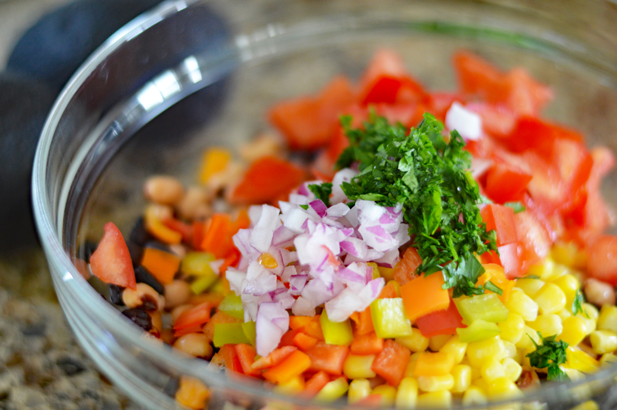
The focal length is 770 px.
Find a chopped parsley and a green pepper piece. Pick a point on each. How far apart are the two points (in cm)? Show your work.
Chopped parsley: pixel (422, 193), depth ≈ 18.6 cm
Green pepper piece: pixel (482, 308), depth ≈ 18.3 cm
Offset across the image ≈ 3.1 cm
Depth offset = 18.6 - 18.3 = 0.3 cm
Total distance = sqrt(offset across the image^2 + depth offset^2) = sqrt(3.1^2 + 0.3^2) = 3.1 cm
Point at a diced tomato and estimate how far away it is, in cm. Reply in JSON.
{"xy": [313, 115], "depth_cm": 25.5}
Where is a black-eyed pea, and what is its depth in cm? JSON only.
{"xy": [143, 298], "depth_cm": 19.5}
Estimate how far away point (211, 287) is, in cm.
21.1
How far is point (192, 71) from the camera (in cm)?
25.6
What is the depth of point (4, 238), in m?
0.223
